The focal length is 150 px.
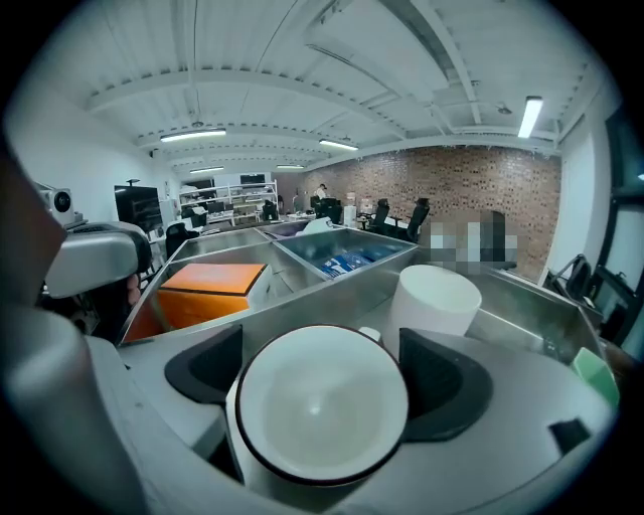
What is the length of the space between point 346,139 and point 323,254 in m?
4.364

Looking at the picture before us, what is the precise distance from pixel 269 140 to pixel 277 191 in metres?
2.068

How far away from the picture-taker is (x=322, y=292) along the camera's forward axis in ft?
0.530

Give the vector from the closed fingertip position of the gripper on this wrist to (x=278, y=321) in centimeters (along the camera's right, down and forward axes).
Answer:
(-3.2, 1.1, 3.5)

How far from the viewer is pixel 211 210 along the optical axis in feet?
15.505

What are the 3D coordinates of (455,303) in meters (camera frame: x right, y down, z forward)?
(0.118, 0.040, 0.101)

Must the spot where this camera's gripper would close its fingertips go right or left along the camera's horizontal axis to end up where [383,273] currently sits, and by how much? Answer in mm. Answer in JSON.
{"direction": "right", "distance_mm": 111}

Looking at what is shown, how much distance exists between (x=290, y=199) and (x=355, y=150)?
9.921 feet

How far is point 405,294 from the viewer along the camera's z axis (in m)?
0.126

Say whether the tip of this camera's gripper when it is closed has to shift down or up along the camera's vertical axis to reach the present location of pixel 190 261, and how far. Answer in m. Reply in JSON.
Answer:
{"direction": "up", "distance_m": 0.045}

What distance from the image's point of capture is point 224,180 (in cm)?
464.7

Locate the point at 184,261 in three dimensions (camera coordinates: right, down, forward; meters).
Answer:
(-0.255, 0.008, 0.237)

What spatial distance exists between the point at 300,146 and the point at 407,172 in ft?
10.782

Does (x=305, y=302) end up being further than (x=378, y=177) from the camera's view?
No

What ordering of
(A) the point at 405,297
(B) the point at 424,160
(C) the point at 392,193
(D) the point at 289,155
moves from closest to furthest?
(A) the point at 405,297, (B) the point at 424,160, (C) the point at 392,193, (D) the point at 289,155

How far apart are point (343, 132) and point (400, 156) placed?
1.610m

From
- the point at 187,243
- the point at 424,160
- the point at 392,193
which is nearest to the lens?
the point at 187,243

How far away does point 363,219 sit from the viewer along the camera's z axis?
4.313 metres

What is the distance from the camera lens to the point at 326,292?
0.543 feet

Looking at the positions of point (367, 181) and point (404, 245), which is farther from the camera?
point (367, 181)

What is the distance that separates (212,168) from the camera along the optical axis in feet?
14.085

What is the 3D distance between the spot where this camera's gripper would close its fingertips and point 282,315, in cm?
4.5

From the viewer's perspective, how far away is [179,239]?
1.371 m

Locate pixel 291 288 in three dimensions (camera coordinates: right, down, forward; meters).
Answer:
(-0.053, 0.064, 0.303)

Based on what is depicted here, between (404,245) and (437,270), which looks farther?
(404,245)

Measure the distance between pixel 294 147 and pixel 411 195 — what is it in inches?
150.68

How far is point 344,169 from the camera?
188.47 inches
